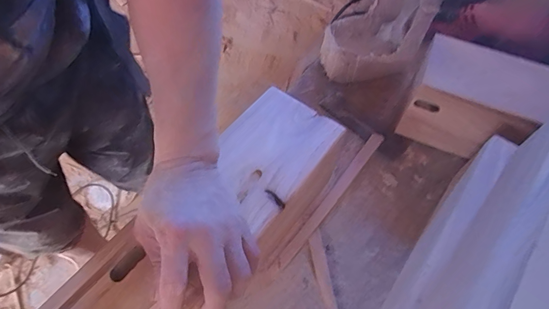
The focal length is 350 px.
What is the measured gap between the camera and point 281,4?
1903 millimetres

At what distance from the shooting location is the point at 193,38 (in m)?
0.307

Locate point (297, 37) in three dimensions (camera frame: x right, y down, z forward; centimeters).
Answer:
(11.5, -58.5, 175.4)

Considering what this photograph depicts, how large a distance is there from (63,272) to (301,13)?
155.7 cm

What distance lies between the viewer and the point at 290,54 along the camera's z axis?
1705mm

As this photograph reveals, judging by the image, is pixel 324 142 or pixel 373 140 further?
pixel 373 140

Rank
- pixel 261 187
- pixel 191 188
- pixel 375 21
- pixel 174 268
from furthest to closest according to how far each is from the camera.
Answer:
pixel 375 21 > pixel 261 187 > pixel 191 188 > pixel 174 268

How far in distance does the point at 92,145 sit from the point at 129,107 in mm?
84

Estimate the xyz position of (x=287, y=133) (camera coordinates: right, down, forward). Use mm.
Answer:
(16, -25, 427)

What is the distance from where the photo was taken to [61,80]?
45.8cm

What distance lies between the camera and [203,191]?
0.318m

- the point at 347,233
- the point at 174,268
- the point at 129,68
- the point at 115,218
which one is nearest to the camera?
the point at 174,268

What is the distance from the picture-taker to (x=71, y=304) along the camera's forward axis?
0.321 metres

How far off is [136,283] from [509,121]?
0.489 metres

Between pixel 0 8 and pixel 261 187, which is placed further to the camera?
pixel 261 187

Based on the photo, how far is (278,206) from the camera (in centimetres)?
37.2

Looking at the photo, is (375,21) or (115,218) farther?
(115,218)

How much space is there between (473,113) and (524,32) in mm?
288

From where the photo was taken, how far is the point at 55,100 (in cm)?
46.6

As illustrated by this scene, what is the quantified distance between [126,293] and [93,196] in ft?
3.346

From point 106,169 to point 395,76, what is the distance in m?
0.566

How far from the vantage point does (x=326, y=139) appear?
42.4 centimetres

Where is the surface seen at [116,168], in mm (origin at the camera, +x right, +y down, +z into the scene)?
(-295, 25, 661)
